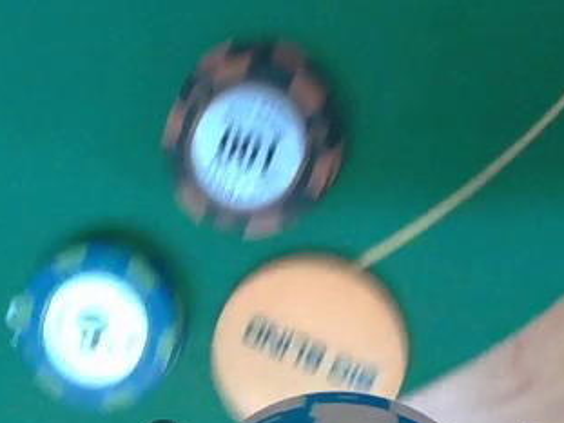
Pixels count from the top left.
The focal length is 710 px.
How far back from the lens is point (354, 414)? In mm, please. 85 millimetres
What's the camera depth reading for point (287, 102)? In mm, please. 165 millimetres
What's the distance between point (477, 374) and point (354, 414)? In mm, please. 106 millimetres
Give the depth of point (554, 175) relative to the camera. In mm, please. 168 millimetres
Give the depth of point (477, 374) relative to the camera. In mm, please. 181 millimetres
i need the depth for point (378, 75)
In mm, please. 171 millimetres
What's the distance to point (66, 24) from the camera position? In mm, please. 180 millimetres
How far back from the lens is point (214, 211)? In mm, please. 171 millimetres
